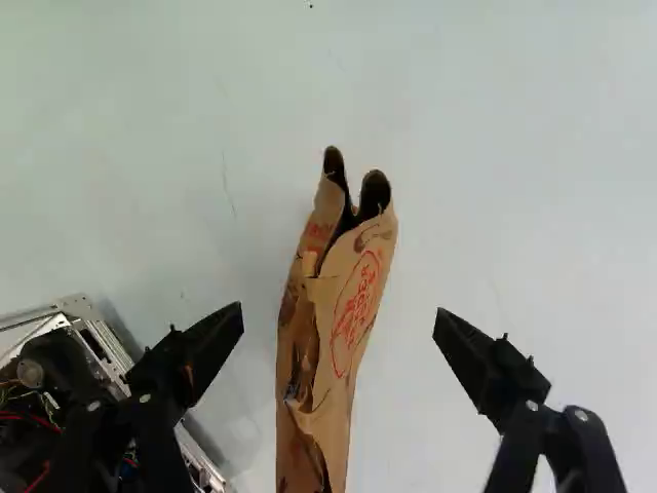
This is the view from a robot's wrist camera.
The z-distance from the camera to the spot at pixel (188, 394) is 0.119 m.
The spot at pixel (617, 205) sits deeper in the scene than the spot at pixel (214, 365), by 0.383 m.
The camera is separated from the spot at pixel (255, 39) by 0.481 m.
